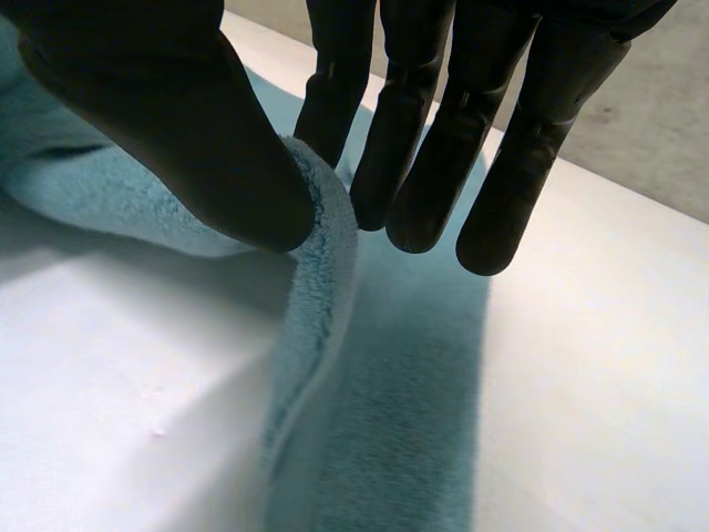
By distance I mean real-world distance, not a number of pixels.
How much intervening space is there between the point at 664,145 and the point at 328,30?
0.575 m

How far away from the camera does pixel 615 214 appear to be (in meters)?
0.484

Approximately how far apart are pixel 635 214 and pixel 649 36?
213 mm

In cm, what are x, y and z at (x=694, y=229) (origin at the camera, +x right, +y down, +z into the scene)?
(40.8, -3.9, 51.3)

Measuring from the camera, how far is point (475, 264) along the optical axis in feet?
0.407

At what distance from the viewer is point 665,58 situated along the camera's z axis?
0.511 metres

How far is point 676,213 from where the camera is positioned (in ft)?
1.781

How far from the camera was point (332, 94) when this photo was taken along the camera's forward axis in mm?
147

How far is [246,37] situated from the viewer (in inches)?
27.47

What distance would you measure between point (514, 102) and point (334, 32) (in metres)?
0.554

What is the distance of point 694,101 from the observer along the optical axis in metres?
0.512

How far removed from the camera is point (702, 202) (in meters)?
0.544

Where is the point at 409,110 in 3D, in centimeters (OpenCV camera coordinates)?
(1.9, -4.9, 14.1)

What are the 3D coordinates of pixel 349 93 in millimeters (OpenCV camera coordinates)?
(0, -58, 150)

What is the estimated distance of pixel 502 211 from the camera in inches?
4.75
